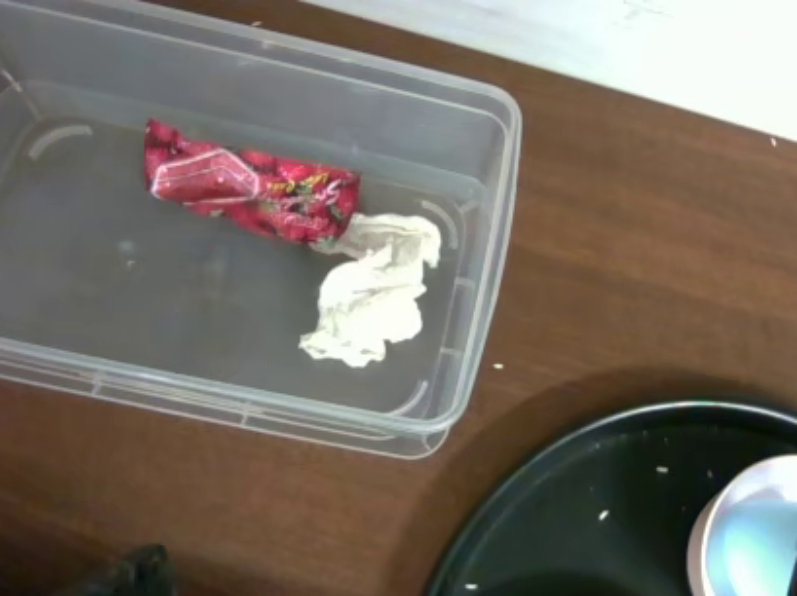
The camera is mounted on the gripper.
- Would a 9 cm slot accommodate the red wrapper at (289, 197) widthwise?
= Yes
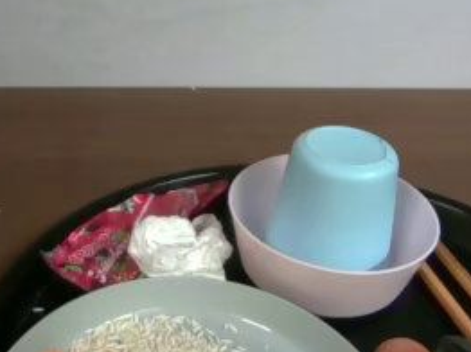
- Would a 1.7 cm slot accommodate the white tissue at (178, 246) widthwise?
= No
